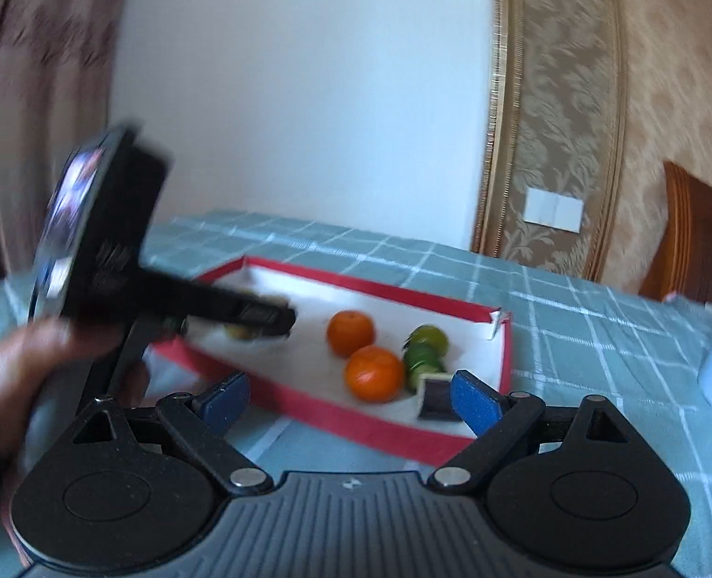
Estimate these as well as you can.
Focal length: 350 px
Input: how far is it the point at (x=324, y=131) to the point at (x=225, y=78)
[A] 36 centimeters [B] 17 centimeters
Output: [A] 36 centimeters
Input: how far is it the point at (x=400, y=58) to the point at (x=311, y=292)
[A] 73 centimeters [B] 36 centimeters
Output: [A] 73 centimeters
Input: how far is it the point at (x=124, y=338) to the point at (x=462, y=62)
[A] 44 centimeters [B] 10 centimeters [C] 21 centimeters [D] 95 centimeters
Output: [D] 95 centimeters
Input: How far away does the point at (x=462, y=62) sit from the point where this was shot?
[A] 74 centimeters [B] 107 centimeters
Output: [A] 74 centimeters
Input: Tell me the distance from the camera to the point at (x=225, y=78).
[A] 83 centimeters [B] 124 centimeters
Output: [A] 83 centimeters
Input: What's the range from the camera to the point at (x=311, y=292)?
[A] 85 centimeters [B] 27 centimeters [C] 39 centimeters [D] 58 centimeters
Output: [C] 39 centimeters
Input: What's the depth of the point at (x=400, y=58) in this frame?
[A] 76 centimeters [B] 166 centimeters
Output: [A] 76 centimeters
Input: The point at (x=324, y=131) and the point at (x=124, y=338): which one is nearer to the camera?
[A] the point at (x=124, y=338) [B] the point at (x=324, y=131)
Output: [A] the point at (x=124, y=338)
